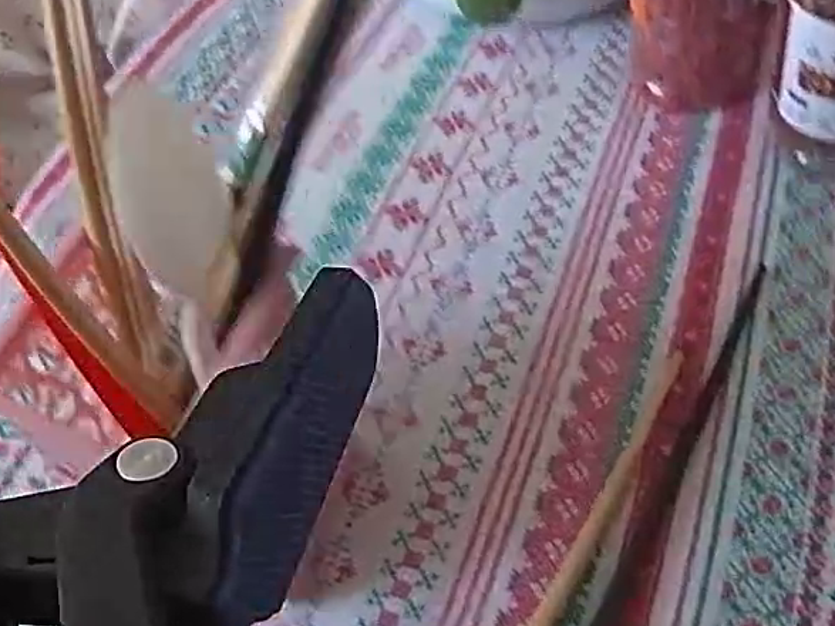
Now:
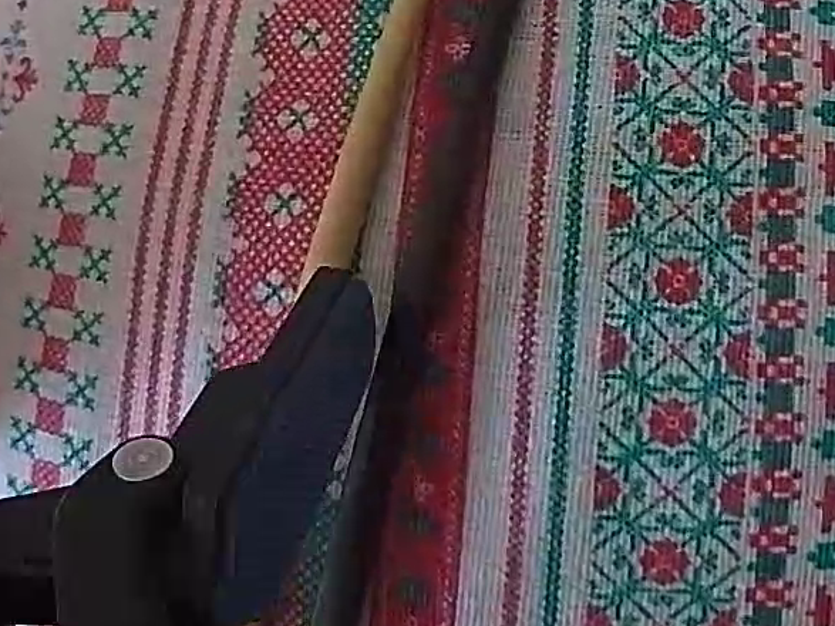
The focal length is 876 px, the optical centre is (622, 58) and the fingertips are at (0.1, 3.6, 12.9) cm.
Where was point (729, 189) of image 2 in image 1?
[793, 526]
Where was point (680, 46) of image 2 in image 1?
[777, 461]
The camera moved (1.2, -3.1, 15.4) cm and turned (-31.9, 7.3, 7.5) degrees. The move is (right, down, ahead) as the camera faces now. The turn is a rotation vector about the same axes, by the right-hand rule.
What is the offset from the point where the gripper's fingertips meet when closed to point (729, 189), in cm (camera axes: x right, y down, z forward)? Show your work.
Match in image 1: (793, 526)
Lens distortion: too large to triangulate
Estimated depth ≈ 13.7 cm
Right of the camera = (x − centre x) × depth / focal length = (729 − 622) × 13.7 / 876 = 1.7 cm
Down from the camera = (y − centre y) × depth / focal length = (189 − 58) × 13.7 / 876 = 2.0 cm
From the fingertips = (right, down, depth) − fingertips = (1.7, 2.0, 13.7) − (0.1, 3.6, 12.9) = (1.6, -1.6, 0.8) cm
Between the fingers? maybe
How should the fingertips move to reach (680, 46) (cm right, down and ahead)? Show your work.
Match in image 1: (777, 461)
Lens distortion: too large to triangulate
Estimated depth ≈ 14.6 cm
Right of the camera = (x − centre x) × depth / focal length = (680 − 622) × 14.6 / 876 = 1.0 cm
Down from the camera = (y − centre y) × depth / focal length = (46 − 58) × 14.6 / 876 = -0.2 cm
From the fingertips = (right, down, depth) − fingertips = (1.0, -0.2, 14.6) − (0.1, 3.6, 12.9) = (0.9, -3.8, 1.7) cm
Between the fingers? no
